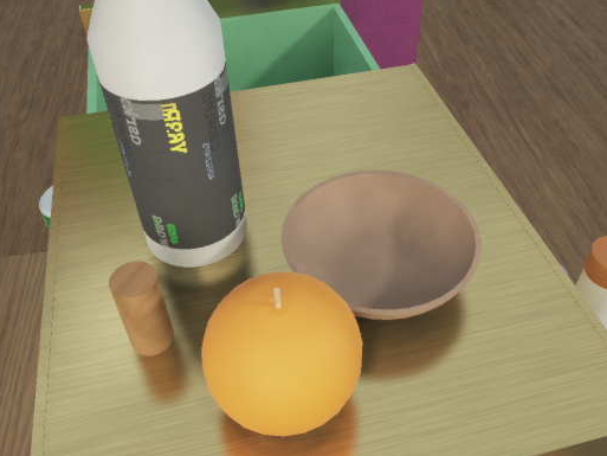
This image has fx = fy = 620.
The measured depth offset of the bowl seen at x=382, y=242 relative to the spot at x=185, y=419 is 69 millimeters.
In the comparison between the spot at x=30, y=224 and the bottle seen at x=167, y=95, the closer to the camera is the bottle seen at x=167, y=95.
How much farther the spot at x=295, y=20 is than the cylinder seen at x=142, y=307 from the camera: 368 millimeters.
